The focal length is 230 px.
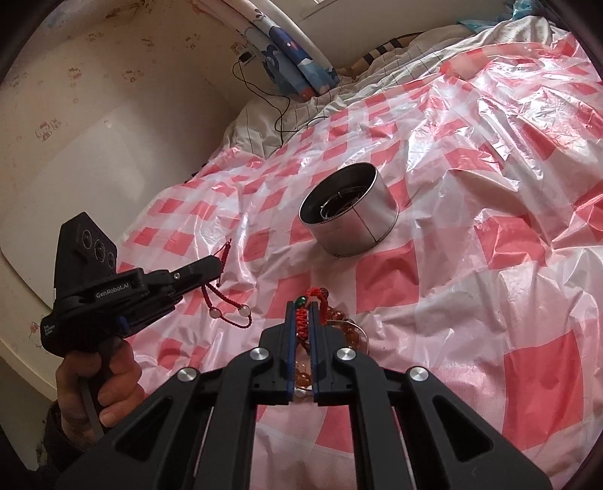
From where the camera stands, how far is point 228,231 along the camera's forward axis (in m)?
0.489

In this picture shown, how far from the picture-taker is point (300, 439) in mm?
119

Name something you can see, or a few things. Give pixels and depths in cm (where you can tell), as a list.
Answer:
- red braided bracelet (303, 319)
- round metal tin (349, 219): 19.9 cm
- red cord bracelet (226, 307)
- checked sheet (490, 264): 11.5 cm
- wall (94, 113)
- rolled blue cloth (298, 57): 66.8 cm

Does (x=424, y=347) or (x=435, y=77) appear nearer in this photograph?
(x=424, y=347)

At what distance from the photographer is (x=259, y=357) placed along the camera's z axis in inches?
2.87

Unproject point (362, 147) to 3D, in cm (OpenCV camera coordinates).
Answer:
(10.5, -18.5, 37.0)

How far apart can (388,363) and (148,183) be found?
0.942 meters

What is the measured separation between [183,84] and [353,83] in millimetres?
878

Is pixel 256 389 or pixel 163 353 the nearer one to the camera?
pixel 256 389

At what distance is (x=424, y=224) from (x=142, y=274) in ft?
0.716

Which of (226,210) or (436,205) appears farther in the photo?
(226,210)

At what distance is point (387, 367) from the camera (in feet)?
0.414

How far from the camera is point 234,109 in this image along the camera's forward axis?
1105 millimetres

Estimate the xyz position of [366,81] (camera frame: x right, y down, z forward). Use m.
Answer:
(0.223, -0.598, 0.626)

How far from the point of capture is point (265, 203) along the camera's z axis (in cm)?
44.1

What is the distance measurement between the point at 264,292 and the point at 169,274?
5.53 inches

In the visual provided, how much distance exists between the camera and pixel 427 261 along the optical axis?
0.519 ft

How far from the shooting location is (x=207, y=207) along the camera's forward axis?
515 mm
